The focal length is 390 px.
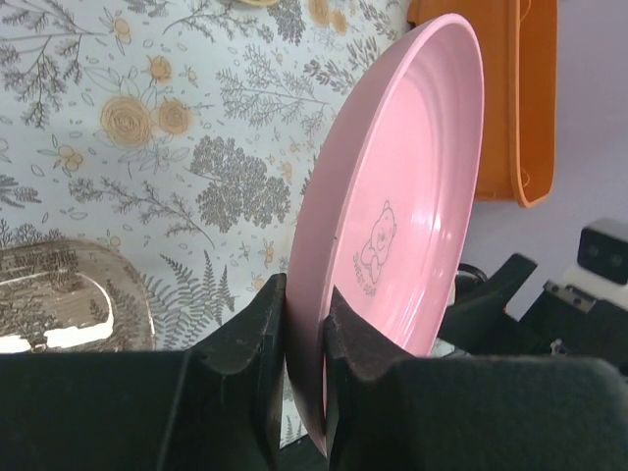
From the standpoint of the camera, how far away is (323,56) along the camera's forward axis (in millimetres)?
467

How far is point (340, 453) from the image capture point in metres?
0.072

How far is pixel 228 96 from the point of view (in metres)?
0.367

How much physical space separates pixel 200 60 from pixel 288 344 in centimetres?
30.9

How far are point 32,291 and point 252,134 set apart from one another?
0.770ft

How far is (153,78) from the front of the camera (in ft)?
1.020

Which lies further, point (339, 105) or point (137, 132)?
point (339, 105)

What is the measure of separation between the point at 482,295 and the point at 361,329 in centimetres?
26.8

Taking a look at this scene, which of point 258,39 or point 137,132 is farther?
point 258,39

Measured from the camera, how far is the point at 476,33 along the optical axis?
21.23 inches

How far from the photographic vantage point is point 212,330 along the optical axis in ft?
1.202

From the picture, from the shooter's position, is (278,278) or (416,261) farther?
(416,261)

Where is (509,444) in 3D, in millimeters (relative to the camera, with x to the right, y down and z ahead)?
(16, 16, 29)

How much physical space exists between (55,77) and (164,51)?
3.54 inches

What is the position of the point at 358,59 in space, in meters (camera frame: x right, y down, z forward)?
(0.072, -0.246, 0.524)

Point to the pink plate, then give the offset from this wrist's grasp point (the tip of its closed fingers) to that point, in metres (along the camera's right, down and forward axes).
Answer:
[402, 196], offset (0.054, -0.041, 0.059)

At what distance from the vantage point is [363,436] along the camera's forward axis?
2.02 inches

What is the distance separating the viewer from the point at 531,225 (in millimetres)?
788
